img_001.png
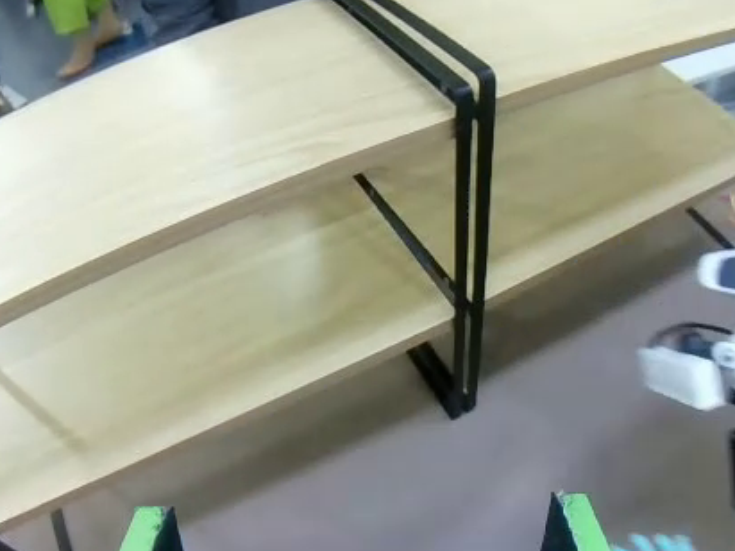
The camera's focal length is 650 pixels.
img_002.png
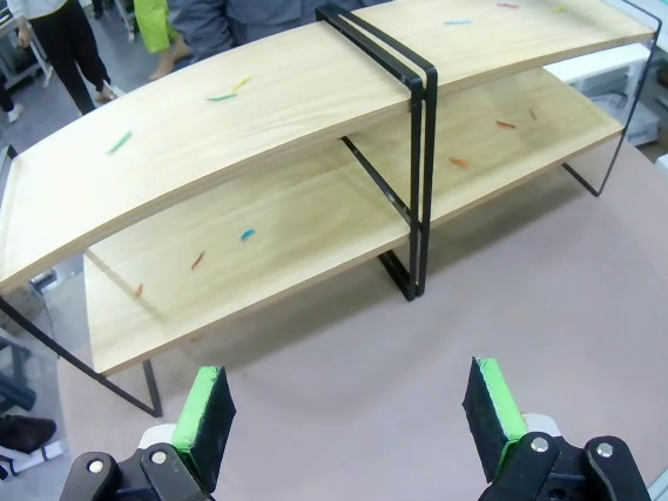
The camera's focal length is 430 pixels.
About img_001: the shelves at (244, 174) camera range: 33.4 centimetres
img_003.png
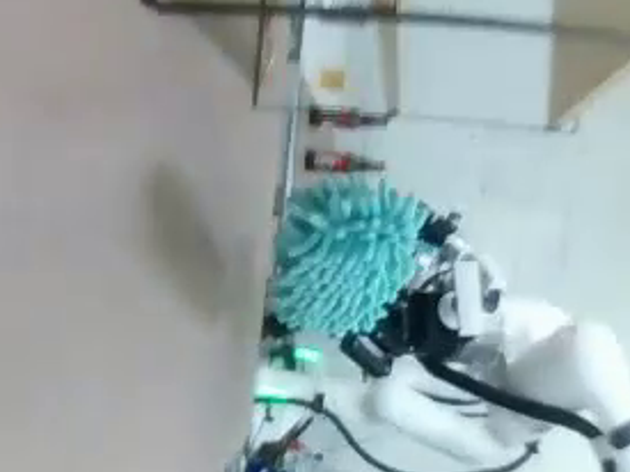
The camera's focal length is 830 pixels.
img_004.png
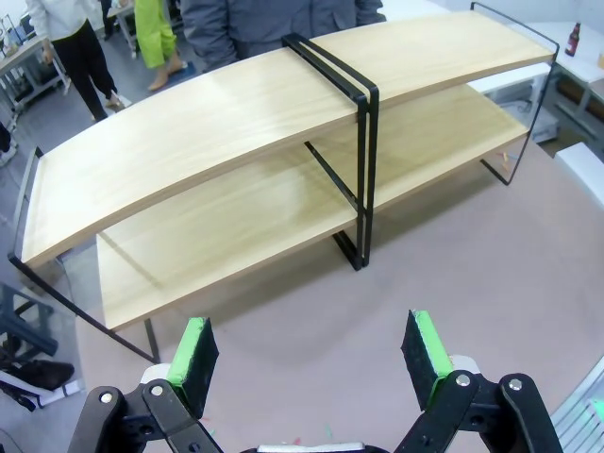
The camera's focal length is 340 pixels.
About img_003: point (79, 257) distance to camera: 44.6 centimetres
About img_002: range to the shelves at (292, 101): 34.8 centimetres
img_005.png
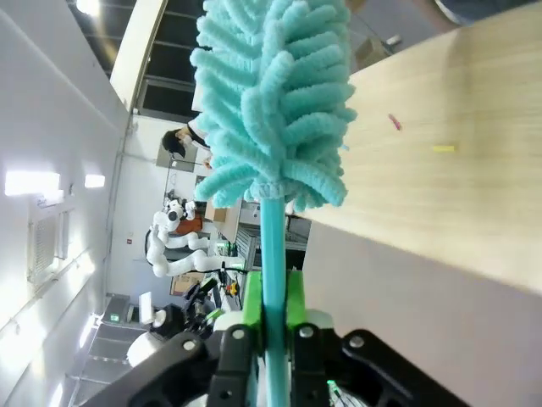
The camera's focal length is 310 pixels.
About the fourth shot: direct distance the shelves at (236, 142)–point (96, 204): 16.0 centimetres
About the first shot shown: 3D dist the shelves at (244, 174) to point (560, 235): 29.6 centimetres
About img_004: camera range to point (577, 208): 61.9 centimetres
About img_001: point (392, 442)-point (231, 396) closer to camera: point (231, 396)
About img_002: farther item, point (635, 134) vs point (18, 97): point (18, 97)
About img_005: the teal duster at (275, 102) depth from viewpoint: 10.5 centimetres
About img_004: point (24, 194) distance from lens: 30.4 centimetres
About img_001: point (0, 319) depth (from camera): 30.2 centimetres
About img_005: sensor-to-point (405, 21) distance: 150.5 centimetres
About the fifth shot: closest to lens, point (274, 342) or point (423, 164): point (274, 342)
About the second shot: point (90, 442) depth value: 52.2 centimetres
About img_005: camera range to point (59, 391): 260.3 centimetres
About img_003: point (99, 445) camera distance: 49.0 centimetres
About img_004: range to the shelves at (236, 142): 33.0 centimetres
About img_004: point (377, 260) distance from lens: 61.6 centimetres
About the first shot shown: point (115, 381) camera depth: 47.1 centimetres
